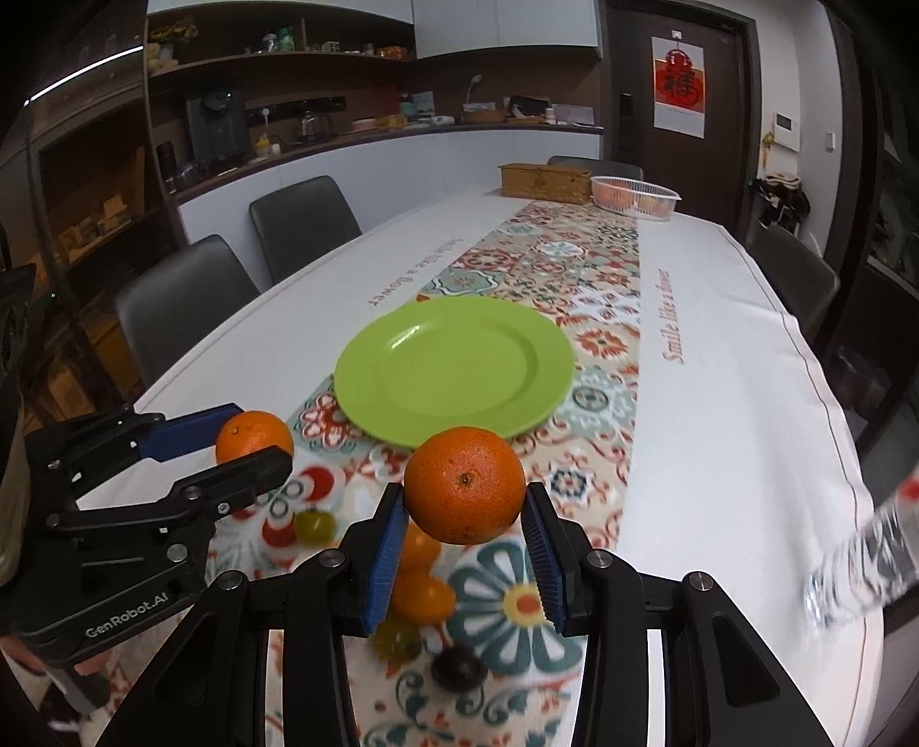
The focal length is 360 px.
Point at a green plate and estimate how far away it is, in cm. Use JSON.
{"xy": [438, 364], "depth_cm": 33.4}
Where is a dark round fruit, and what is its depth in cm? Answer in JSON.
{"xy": [458, 670], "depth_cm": 13.5}
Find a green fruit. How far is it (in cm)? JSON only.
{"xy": [314, 527], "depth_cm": 19.8}
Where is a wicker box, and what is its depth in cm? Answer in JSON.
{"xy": [521, 180], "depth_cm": 87.3}
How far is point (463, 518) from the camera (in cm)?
10.2
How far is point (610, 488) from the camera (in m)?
0.228
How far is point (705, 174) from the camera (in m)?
1.492
